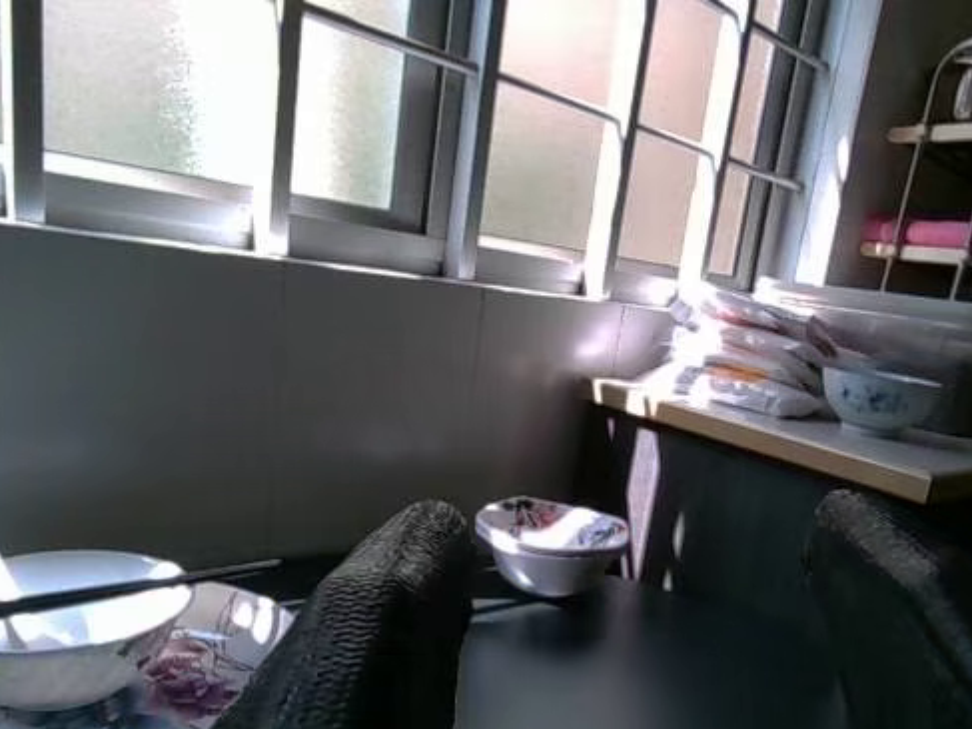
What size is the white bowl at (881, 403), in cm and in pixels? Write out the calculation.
Real size ≈ 10.1 cm
Edge pixels: (824, 395), (931, 410)
Size in the image = √((931 - 824)² + (410 - 395)²) = 108 px
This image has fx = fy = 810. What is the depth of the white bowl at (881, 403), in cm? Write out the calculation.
Depth = focal length × real size / size in the image = 810 × 10.1 / 108 = 75.8 cm
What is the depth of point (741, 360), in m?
0.872
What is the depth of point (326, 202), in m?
0.782
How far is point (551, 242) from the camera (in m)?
0.964
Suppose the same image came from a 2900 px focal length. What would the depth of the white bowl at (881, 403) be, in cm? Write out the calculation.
Depth = focal length × real size / size in the image = 2900 × 10.1 / 108 = 271.2 cm
